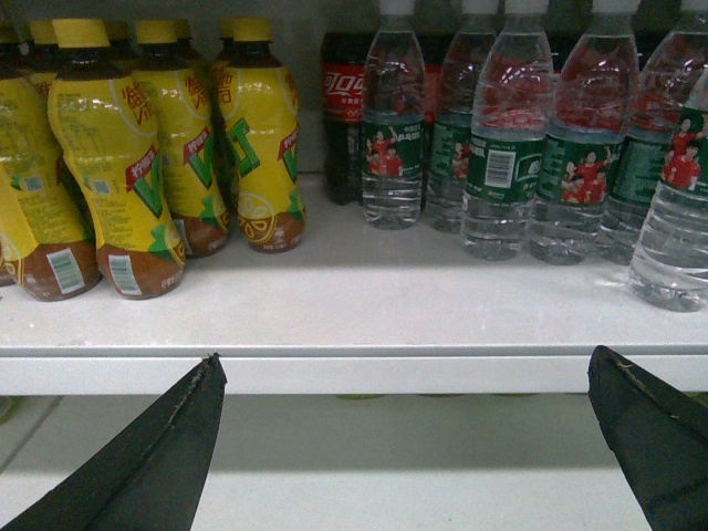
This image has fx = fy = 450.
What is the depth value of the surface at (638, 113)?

About 35.7 centimetres.

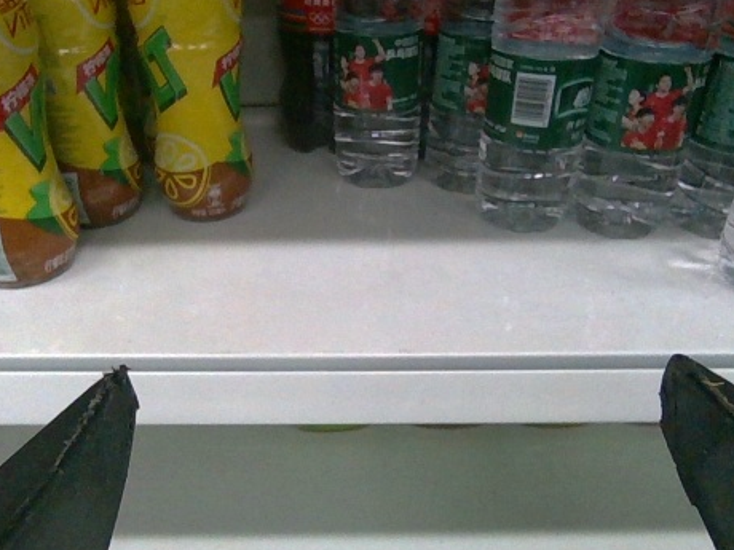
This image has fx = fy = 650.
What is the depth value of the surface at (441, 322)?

About 34.9 centimetres.

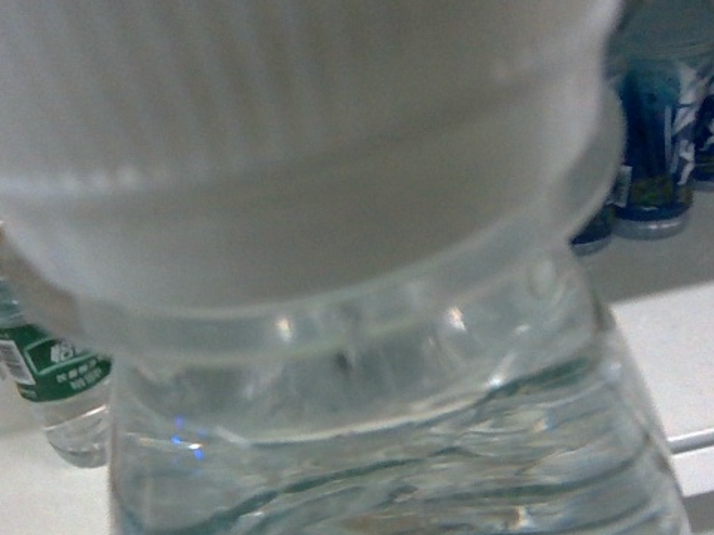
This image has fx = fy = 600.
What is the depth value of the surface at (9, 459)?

About 39.5 centimetres.

